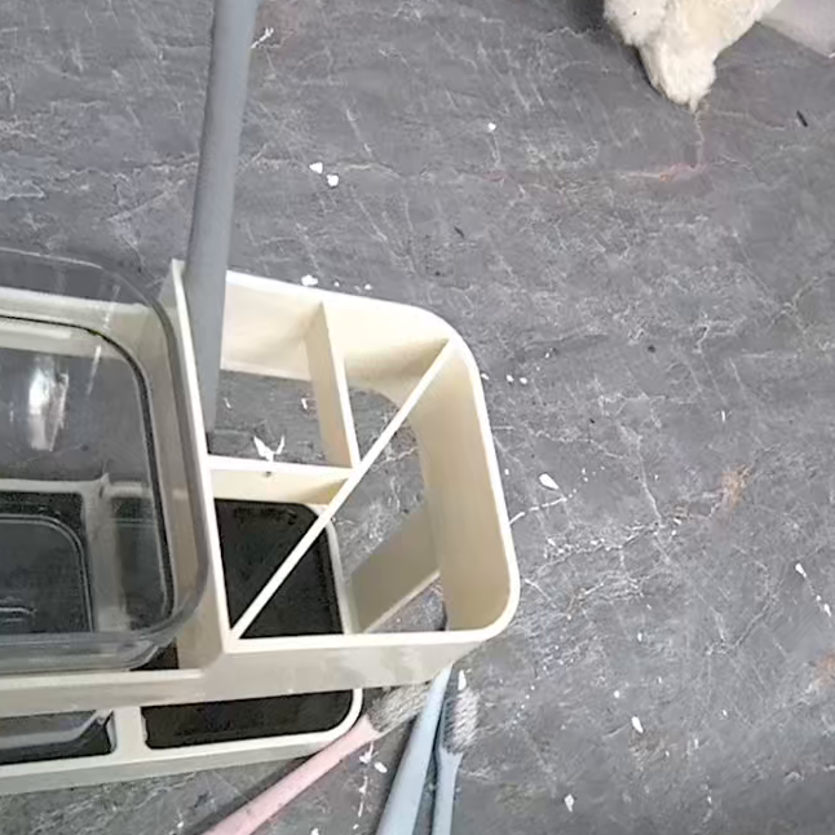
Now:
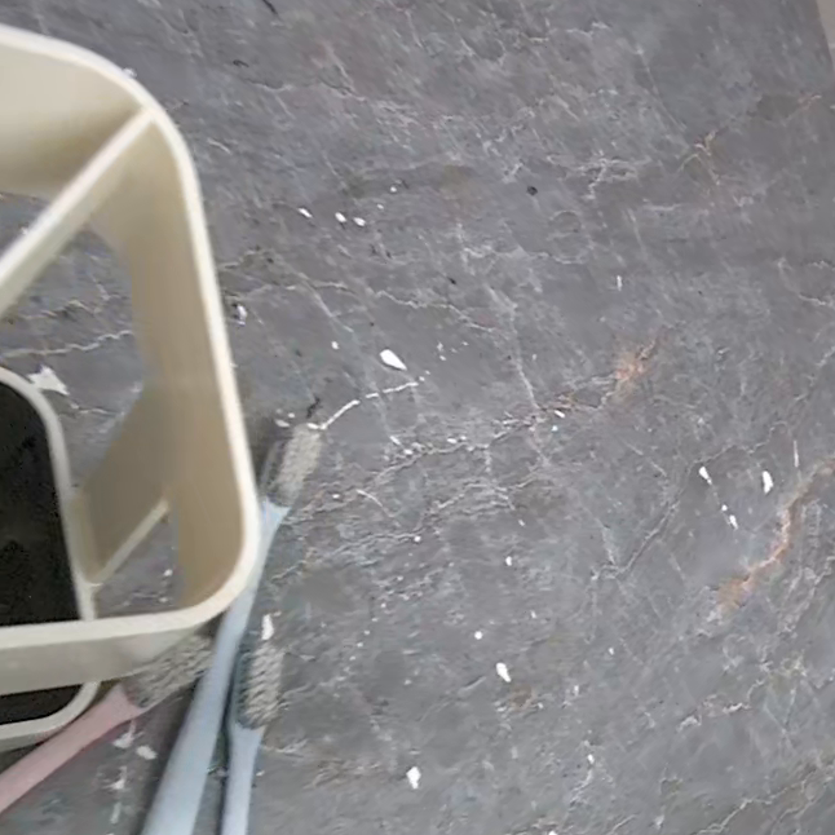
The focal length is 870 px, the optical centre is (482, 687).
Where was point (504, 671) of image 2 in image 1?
[638, 724]
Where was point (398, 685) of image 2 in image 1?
[557, 730]
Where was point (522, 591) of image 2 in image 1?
[651, 661]
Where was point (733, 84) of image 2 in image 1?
[815, 253]
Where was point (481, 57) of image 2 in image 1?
[610, 252]
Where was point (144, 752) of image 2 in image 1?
[379, 767]
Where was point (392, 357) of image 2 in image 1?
[548, 480]
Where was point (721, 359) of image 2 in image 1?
[812, 475]
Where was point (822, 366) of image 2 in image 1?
out of view
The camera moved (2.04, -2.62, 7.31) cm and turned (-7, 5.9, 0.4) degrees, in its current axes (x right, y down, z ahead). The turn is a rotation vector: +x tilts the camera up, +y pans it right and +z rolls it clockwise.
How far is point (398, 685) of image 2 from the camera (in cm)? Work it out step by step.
In image 1: (557, 730)
Lens distortion: small
Without the rotation = (557, 730) rotated by (7, -5.9, -0.4) degrees = (467, 623)
Parallax in x = 467 - 398 = 69 px
Pixels from centre = 467 - 482 = -15 px
Depth = (focal length × move right - pixels from centre × move ahead) / parallax = (870 × 2.04 - (-15) × 7.31) / 69 = (1774.8 - (-109.65)) / 69 = 1884.45 / 69 = 27.3 cm
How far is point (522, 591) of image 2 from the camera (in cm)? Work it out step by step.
In image 1: (651, 661)
Lens distortion: small
Without the rotation = (651, 661) rotated by (7, -5.9, -0.4) degrees = (560, 554)
Parallax in x = 560 - 522 = 38 px
Pixels from centre = 560 - 482 = 78 px
Depth = (focal length × move right - pixels from centre × move ahead) / parallax = (870 × 2.04 - 78 × 7.31) / 38 = (1774.8 - 570.18) / 38 = 1204.62 / 38 = 31.7 cm
